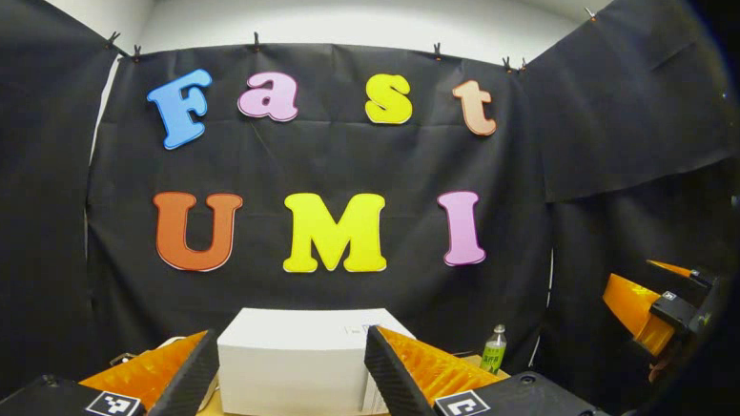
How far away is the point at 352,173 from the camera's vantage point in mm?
1056

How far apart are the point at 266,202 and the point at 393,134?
541 mm

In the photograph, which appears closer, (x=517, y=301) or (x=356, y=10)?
(x=517, y=301)

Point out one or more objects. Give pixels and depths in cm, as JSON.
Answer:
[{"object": "white microwave", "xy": [300, 364], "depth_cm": 50.3}]

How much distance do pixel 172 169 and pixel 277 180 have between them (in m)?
0.39

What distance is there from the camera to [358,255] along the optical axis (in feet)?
3.28

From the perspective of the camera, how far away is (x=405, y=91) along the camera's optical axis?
114.3 cm

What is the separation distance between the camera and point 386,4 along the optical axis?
5.439 feet

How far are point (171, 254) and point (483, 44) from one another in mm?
2225

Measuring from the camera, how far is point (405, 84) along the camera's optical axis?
45.19 inches

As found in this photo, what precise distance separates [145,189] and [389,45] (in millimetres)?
1236

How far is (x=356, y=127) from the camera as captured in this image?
3.542ft

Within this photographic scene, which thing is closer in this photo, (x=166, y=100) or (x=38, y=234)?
(x=38, y=234)

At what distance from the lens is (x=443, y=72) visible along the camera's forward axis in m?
1.21

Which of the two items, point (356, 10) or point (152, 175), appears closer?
point (152, 175)

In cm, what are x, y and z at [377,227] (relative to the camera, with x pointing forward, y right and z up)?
(103.5, 2.6, -7.5)

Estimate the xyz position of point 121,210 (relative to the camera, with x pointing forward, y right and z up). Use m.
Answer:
(0.810, -0.862, -0.016)

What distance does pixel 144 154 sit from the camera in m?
0.87
